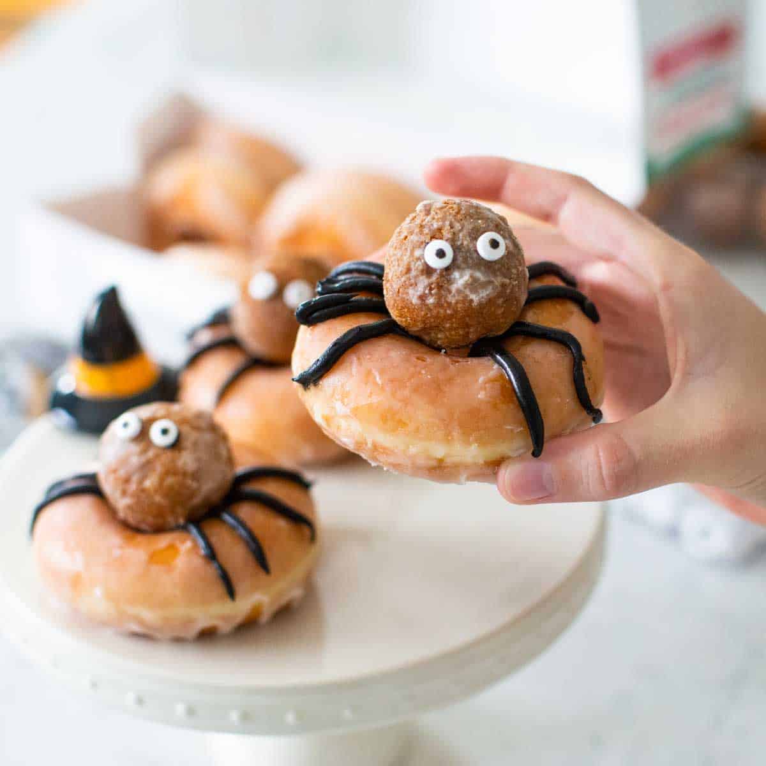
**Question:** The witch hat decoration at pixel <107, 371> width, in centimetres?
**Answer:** 4.2 cm

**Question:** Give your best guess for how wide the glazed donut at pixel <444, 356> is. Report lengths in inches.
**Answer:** 3.2 in

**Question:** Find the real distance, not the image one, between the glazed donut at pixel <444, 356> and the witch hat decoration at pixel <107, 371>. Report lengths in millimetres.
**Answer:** 212 mm

